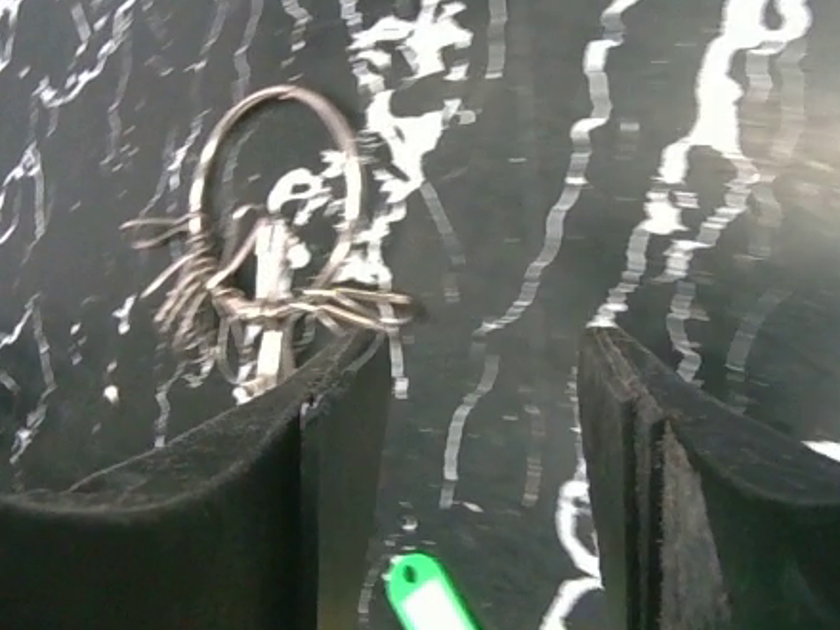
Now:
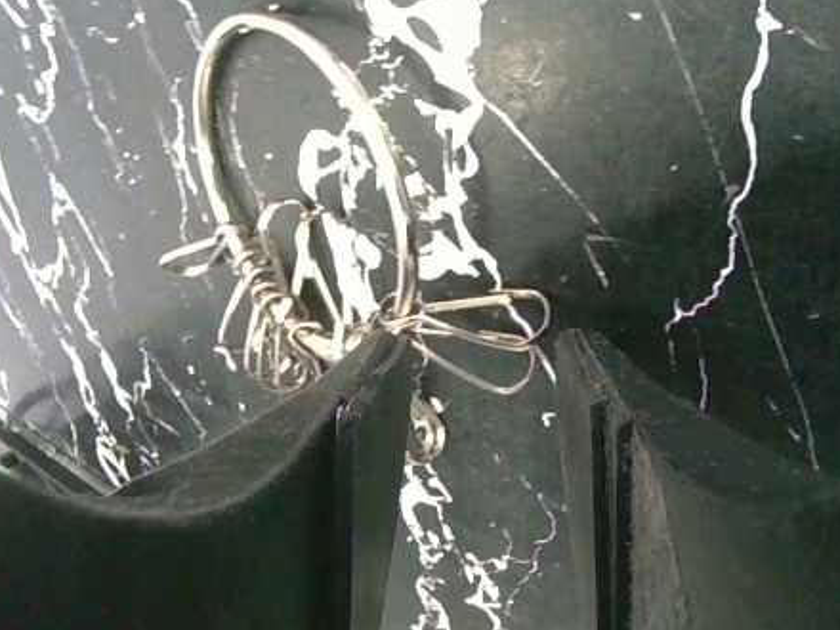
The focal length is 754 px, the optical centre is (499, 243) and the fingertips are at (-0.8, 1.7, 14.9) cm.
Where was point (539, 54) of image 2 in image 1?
[462, 164]
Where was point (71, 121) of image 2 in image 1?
[85, 112]
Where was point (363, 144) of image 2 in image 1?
[329, 186]
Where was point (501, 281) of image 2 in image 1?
[390, 288]
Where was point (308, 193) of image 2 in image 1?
[271, 208]
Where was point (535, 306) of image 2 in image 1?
[402, 307]
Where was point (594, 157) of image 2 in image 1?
[472, 226]
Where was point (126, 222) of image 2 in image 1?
[89, 196]
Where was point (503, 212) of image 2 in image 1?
[405, 247]
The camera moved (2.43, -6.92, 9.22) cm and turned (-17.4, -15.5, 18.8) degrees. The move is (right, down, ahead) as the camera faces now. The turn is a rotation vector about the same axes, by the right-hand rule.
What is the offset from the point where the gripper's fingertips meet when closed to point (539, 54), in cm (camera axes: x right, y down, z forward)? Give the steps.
Same point in image 1: (462, 164)
Lens distortion: small
Corrected for the turn = (462, 164) rotated by (17.4, 15.5, -18.8) degrees = (605, -101)
Disparity in y = -101 - 54 = -155 px
Pixels from centre = -101 - 243 = -344 px
Depth = (focal length * move down - pixels from centre * move ahead) / disparity = (754 * (-6.92) - (-344) * 9.22) / (-155) = (-5217.68 - (-3171.68)) / (-155) = -2046 / (-155) = 13.2 cm
Right of the camera = (x - centre x) * depth / focal length = (539 - 499) * 13.2 / 754 = 0.7 cm
Down from the camera = (y - centre y) * depth / focal length = (54 - 243) * 13.2 / 754 = -3.3 cm
Offset = (right, down, depth) - fingertips = (0.7, -3.3, 13.2) - (-0.8, 1.7, 14.9) = (1.5, -5.0, -1.7) cm
Would closing now pinch that exact spot? no
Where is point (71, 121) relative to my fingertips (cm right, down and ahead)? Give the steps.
Same point in image 1: (85, 112)
Lens distortion: small
Corrected for the turn = (85, 112) rotated by (17.4, 15.5, -18.8) degrees = (245, -2)
Disparity in x = 245 - 71 = 174 px
Pixels from centre = 245 - 499 = -254 px
Depth = (focal length * move right - pixels from centre * move ahead) / disparity = (754 * 2.43 - (-254) * 9.22) / 174 = (1832.22 - (-2341.88)) / 174 = 4174.1 / 174 = 24.0 cm
Right of the camera ≈ -13.8 cm
Down from the camera ≈ -4.0 cm
Offset = (right, down, depth) - fingertips = (-13.8, -4.0, 24.0) - (-0.8, 1.7, 14.9) = (-13.0, -5.7, 9.1) cm
Would closing now pinch that exact spot? no
